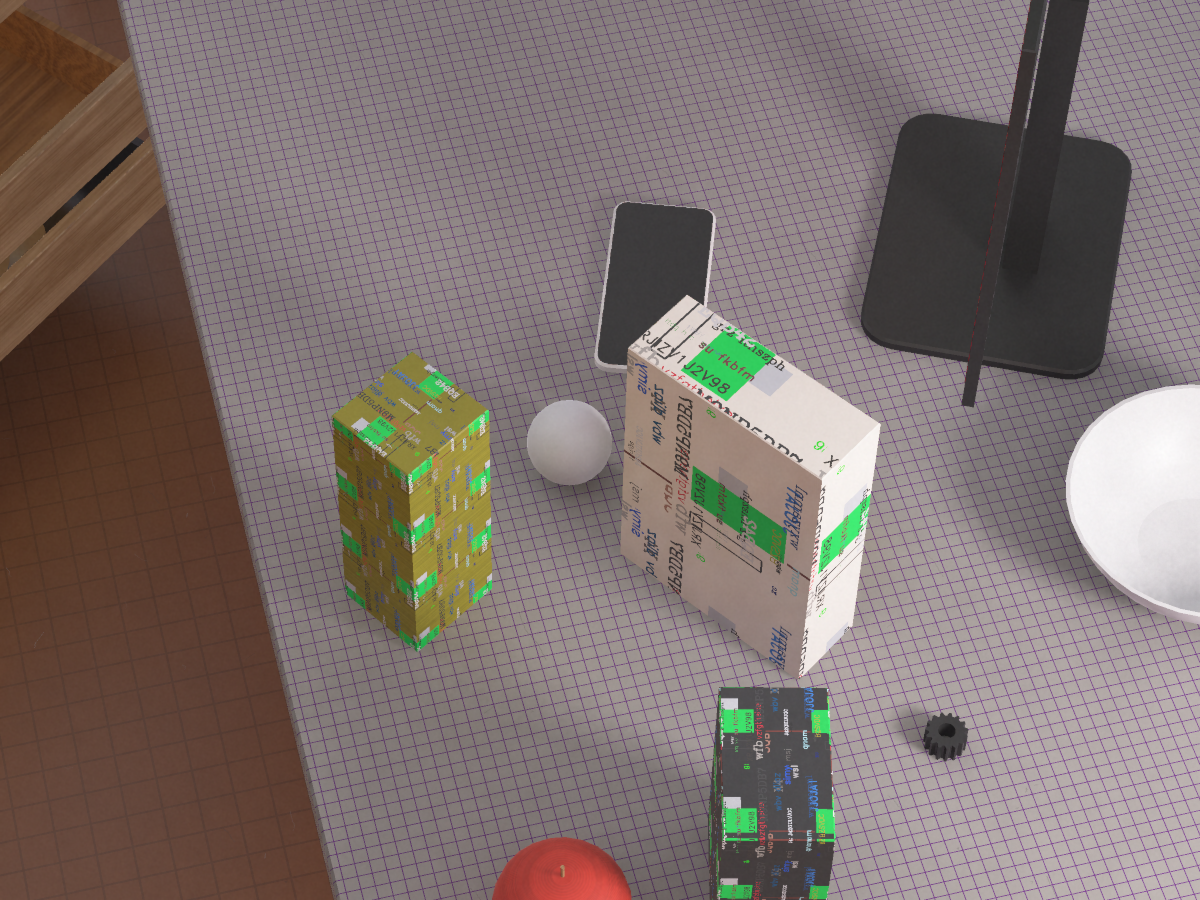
1. Could you estimate how far the ball seen at <569, 442> is from the camera? In feet, please. Roughly is fine. Format: JSON
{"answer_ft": 7}
2. Between point <928, 136> and the gear seen at <942, 743>, which is nearer the lens? Format: JSON
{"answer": "gear seen at <942, 743>"}
3. Does the camera see the monitor seen at <1041, 235> from a shorter distance than the box seen at <771, 795>? Format: JSON
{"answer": false}
4. Guess how far point <591, 377> is from the lens. In feet, please. Roughly is fine. Format: JSON
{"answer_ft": 7}
